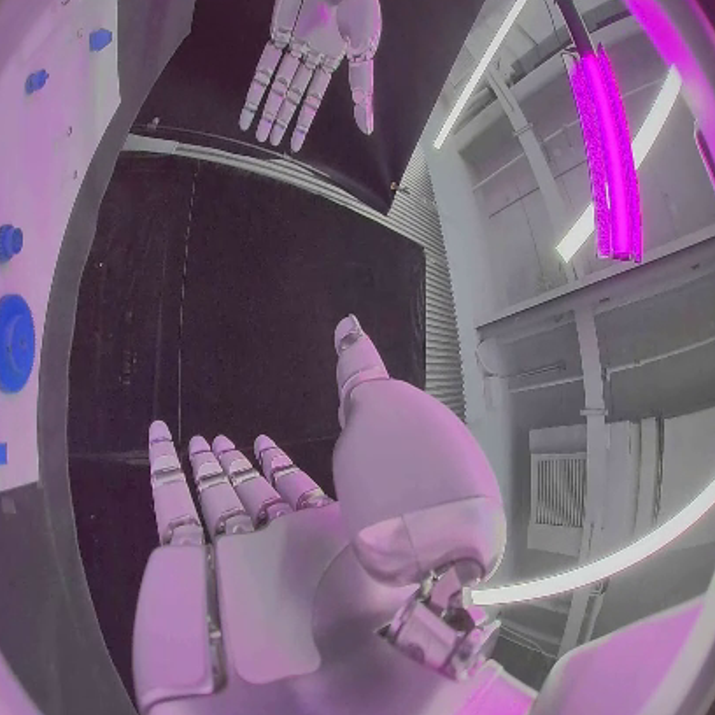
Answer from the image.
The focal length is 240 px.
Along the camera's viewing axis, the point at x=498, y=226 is 2.128 m out.
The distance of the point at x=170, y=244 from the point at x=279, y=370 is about 0.522 m.
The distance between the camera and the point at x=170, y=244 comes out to 0.576 m.
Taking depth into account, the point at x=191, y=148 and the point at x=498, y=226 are 2.633 m apart.
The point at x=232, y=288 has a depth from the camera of 0.722 m.
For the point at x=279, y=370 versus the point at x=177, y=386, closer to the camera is the point at x=177, y=386.
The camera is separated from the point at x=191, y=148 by 0.555 m.
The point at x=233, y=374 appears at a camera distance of 0.733 m.
